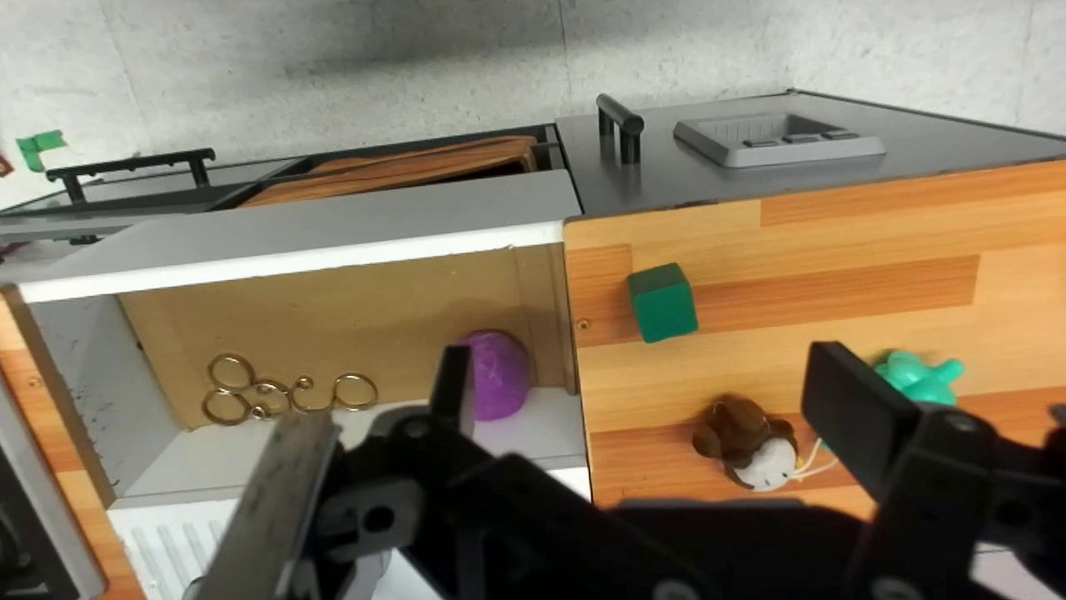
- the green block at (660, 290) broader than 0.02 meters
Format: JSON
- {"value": true}
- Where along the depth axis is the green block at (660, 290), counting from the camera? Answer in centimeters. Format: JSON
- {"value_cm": 32.2}
